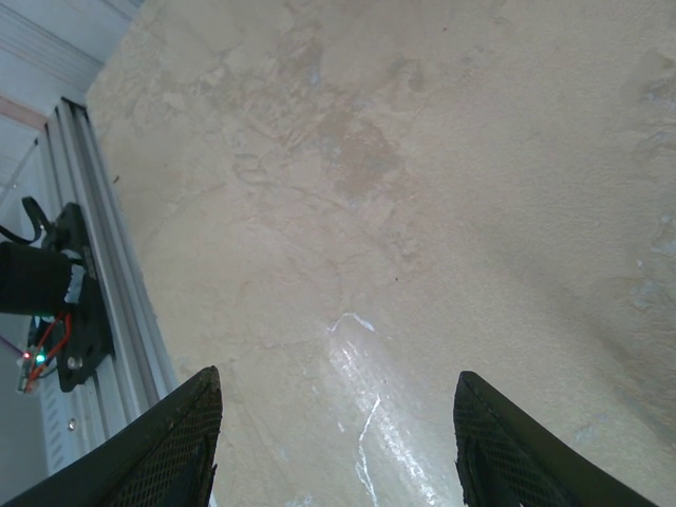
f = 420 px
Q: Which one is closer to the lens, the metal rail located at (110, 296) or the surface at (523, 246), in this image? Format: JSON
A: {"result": "surface at (523, 246)"}
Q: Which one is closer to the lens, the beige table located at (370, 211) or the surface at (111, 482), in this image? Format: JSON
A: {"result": "surface at (111, 482)"}
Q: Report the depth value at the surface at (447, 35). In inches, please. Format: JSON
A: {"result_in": 9.0}
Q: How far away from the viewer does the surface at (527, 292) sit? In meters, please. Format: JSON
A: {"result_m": 0.174}
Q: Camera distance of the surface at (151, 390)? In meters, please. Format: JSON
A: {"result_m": 0.313}
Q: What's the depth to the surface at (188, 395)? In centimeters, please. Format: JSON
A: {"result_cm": 8.0}
